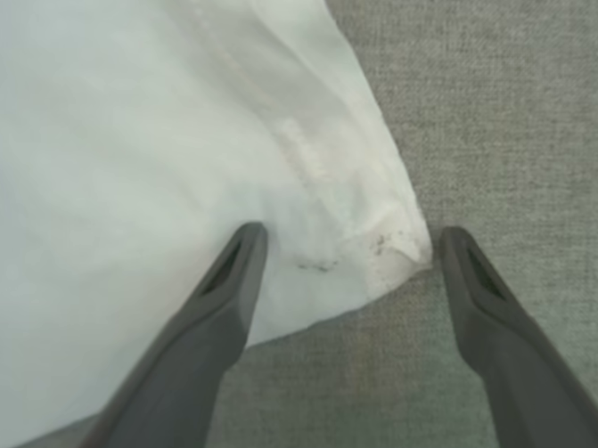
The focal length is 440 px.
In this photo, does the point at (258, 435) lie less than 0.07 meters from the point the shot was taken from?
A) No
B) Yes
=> A
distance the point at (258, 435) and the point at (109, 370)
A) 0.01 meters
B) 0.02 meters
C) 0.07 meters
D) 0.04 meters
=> D
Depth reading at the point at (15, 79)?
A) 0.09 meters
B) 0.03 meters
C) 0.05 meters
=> A
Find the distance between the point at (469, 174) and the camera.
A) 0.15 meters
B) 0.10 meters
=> B
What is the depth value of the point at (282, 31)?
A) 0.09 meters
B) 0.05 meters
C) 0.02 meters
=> A
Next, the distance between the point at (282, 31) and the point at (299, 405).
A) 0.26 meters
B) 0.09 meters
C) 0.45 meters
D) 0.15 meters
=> B
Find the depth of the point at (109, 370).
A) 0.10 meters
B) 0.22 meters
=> A
